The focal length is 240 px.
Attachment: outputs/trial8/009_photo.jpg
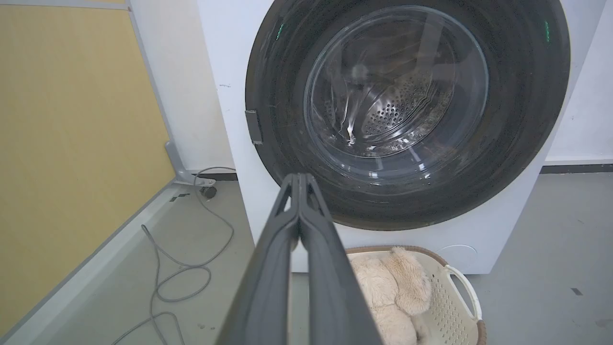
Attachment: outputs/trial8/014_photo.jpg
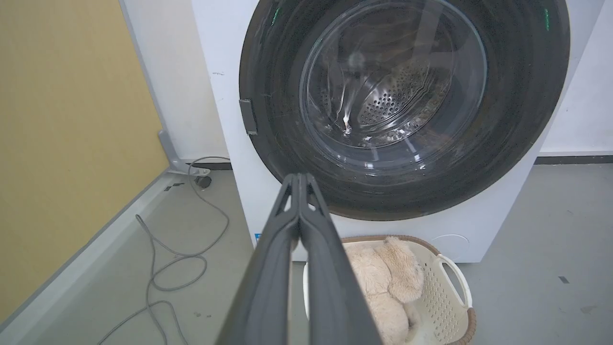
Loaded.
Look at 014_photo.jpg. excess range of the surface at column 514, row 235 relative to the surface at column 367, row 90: 27.6 cm.
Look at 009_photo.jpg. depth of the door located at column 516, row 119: 35.6 cm.
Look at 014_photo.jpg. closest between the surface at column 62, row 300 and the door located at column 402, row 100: The door located at column 402, row 100.
